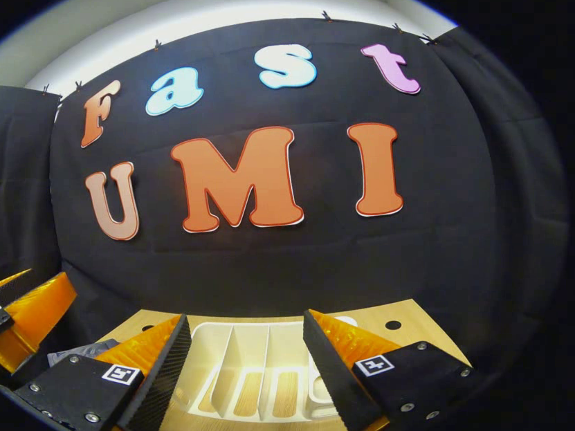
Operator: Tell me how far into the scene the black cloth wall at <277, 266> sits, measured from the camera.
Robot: 63.4 centimetres
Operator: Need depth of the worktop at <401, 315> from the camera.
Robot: 58.3 centimetres
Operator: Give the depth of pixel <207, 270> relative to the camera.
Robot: 63.5 centimetres
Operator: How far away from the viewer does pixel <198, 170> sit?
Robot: 56.9 centimetres
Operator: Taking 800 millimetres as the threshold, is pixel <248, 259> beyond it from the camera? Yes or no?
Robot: no
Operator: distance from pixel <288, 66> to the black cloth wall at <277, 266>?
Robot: 69.9 centimetres
